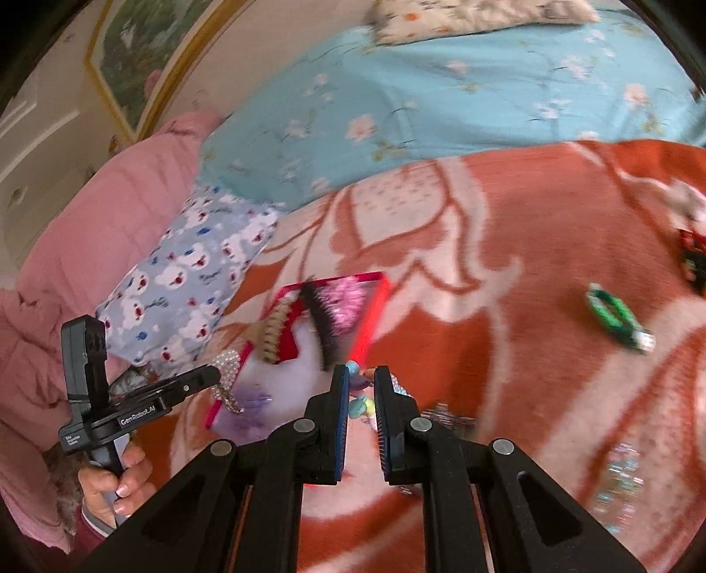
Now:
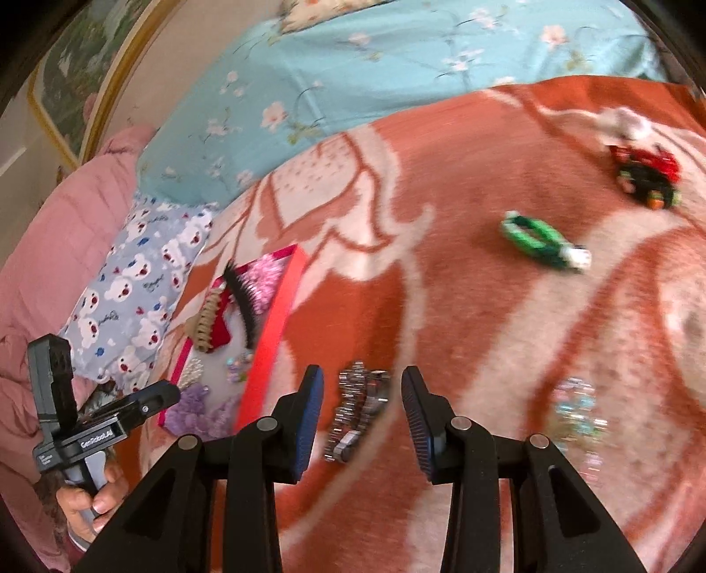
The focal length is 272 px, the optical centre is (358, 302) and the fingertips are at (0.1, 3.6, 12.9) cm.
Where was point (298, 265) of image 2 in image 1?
[382, 293]
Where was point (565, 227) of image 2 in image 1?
[636, 307]
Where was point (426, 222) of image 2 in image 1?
[514, 274]
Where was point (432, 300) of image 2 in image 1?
[518, 357]
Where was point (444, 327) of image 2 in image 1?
[528, 384]
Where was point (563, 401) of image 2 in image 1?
[615, 461]
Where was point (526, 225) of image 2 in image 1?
[607, 301]
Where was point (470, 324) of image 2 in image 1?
[551, 386]
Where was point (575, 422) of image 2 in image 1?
[620, 479]
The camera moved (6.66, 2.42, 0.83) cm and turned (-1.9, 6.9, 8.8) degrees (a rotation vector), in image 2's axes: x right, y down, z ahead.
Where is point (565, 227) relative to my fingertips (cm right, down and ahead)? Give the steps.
Match in image 1: (636, 307)
Lens distortion: too large to triangulate
Estimated depth ≈ 17.9 cm
Right of the camera ≈ 18.0 cm
Down from the camera ≈ -6.5 cm
Offset = (right, down, depth) − fingertips = (18.0, -6.5, 17.9) − (0.1, 3.6, 12.9) = (17.9, -10.1, 5.0) cm
Between the fingers? no
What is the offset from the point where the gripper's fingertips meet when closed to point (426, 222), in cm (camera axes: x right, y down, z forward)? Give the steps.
Match in image 1: (514, 274)
Lens distortion: too large to triangulate
Estimated depth ≈ 30.4 cm
Right of the camera ≈ 8.1 cm
Down from the camera ≈ -9.4 cm
Offset = (right, down, depth) − fingertips = (8.1, -9.4, 30.4) − (0.1, 3.6, 12.9) = (8.0, -13.0, 17.5) cm
Between the fingers? no
